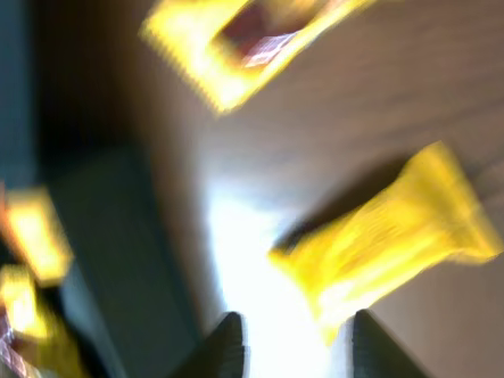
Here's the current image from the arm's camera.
I'm the arm. In my wrist camera, how far is the yellow packet at column 231, row 41 above or below where I'm pointing? Report lengths in millimetres. Format: JSON Positive means up. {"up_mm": 69}
Measured only along the gripper's pointing direction, how far away from the fingertips is the yellow packet at column 231, row 41? Report lengths in millimetres. Format: JSON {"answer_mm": 101}
How far do I shift left or right to line up with the yellow packet at column 231, row 41? Report lengths in millimetres. Format: JSON Use signs: + is right. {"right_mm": -27}
